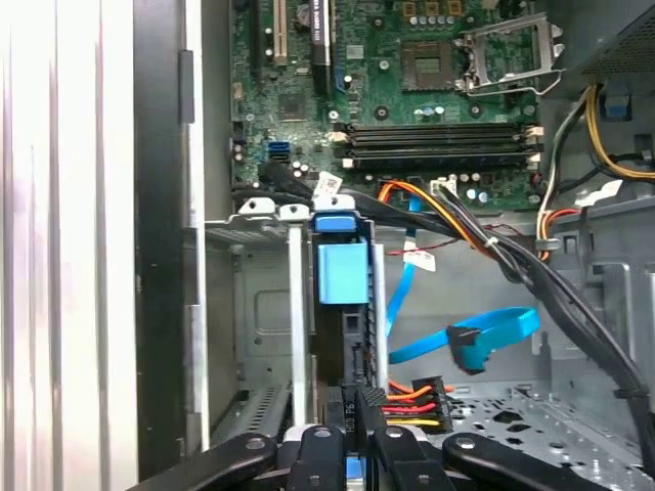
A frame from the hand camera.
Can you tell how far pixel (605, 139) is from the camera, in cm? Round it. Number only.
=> 33
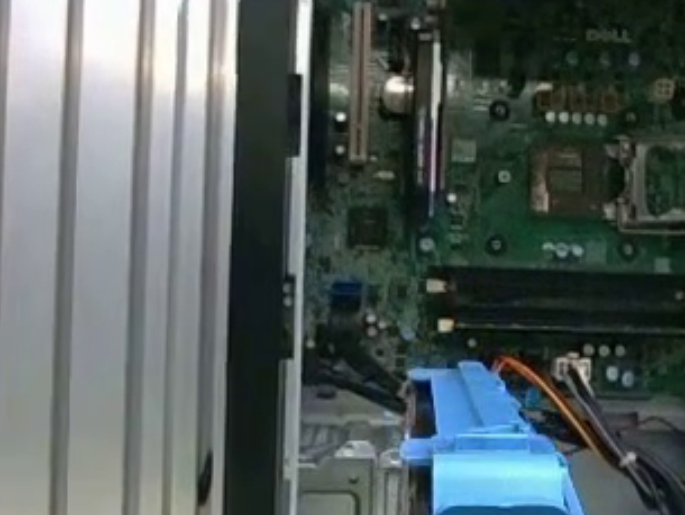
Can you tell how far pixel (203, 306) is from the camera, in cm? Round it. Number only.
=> 51
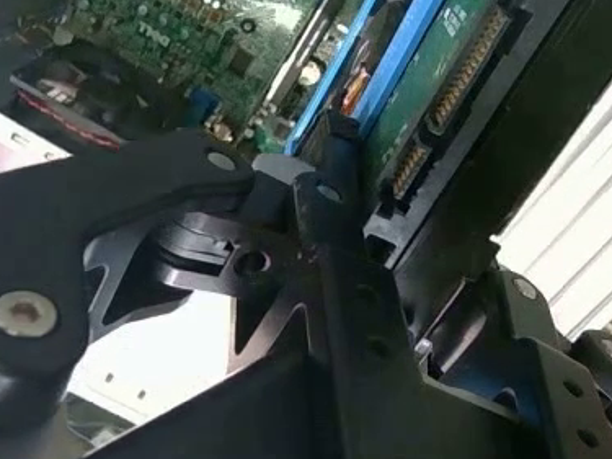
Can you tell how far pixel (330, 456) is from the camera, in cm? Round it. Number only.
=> 7
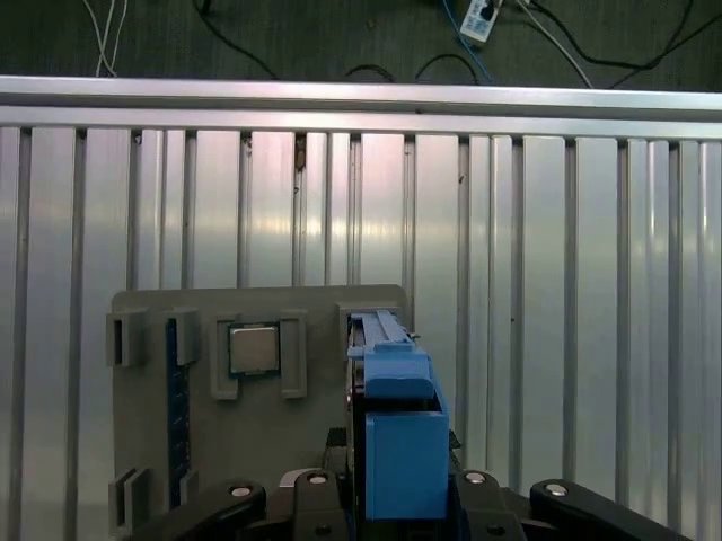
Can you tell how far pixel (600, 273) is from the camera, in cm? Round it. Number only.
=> 33
